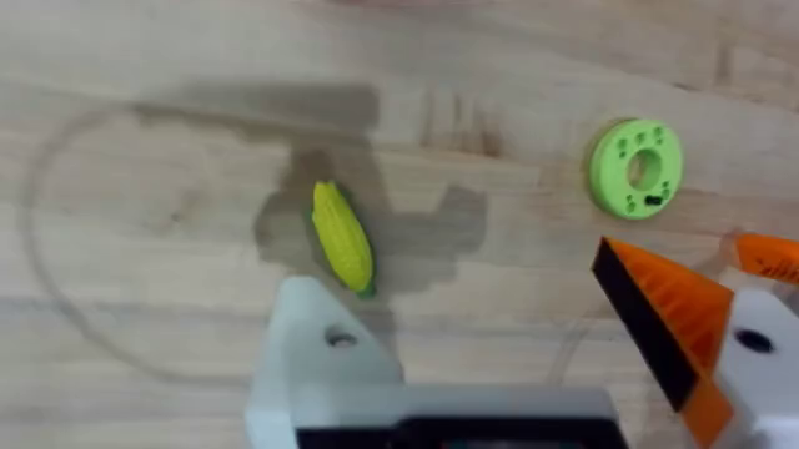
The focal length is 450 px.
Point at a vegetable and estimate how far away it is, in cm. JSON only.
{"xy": [342, 235], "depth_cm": 33.3}
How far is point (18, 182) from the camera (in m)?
0.299
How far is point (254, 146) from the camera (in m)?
0.333
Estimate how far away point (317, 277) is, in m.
0.363
